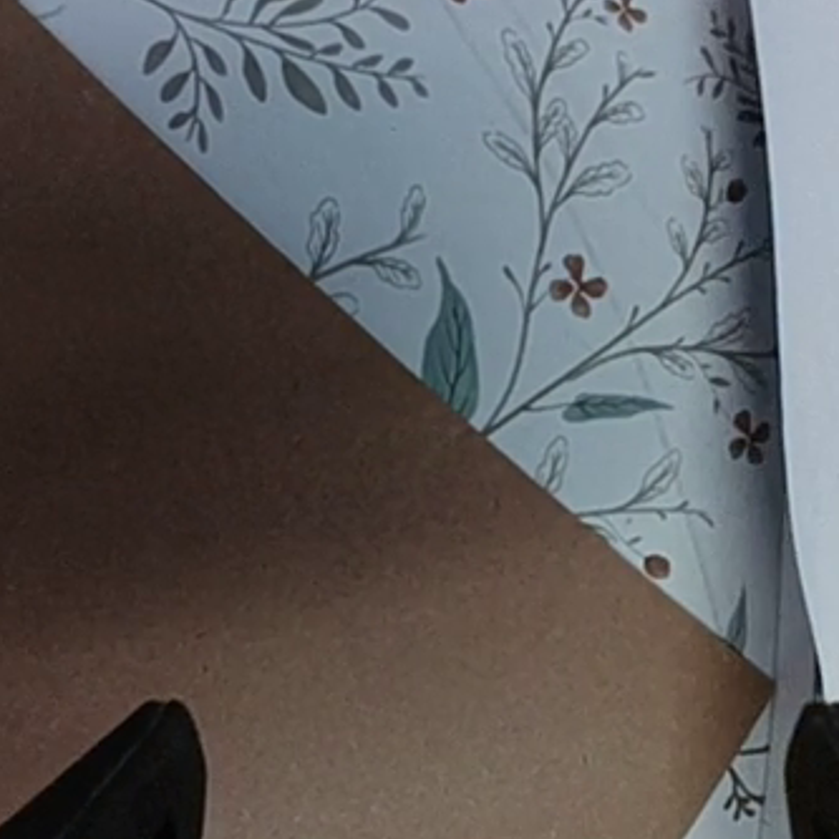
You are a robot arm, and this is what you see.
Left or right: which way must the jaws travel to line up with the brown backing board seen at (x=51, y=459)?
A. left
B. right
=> A
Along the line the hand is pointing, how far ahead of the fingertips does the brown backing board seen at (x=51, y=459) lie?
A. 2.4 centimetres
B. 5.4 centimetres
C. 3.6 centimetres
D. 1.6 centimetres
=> B
